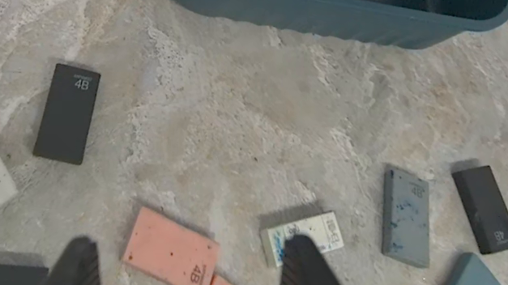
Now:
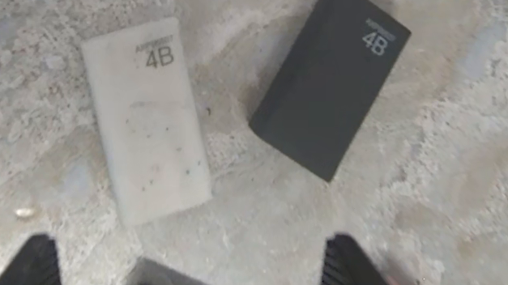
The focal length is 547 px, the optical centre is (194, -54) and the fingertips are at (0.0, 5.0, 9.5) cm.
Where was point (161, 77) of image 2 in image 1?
out of view
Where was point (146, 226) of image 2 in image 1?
out of view
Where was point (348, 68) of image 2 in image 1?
[72, 103]
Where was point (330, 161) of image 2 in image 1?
[79, 153]
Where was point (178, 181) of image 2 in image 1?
out of view
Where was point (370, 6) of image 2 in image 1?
[75, 68]
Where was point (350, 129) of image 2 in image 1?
[84, 132]
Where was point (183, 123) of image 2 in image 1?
out of view
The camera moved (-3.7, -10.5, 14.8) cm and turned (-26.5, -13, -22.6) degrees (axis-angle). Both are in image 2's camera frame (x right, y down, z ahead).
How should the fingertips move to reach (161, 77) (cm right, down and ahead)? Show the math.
Same point in image 1: out of view, so can't triangulate
Estimated depth ≈ 13.4 cm
Right of the camera ≈ -0.8 cm
Down from the camera ≈ 3.0 cm
From the fingertips = (right, down, depth) - fingertips = (-0.8, 3.0, 13.4) - (0.0, 5.0, 9.5) = (-0.8, -2.0, 3.9) cm
Between the fingers? no
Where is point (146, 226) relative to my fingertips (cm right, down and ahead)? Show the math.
Same point in image 1: out of view, so can't triangulate
Estimated depth ≈ 14.4 cm
Right of the camera ≈ -1.3 cm
Down from the camera ≈ 6.9 cm
From the fingertips = (right, down, depth) - fingertips = (-1.3, 6.9, 14.4) - (0.0, 5.0, 9.5) = (-1.3, 1.9, 4.9) cm
Between the fingers? no
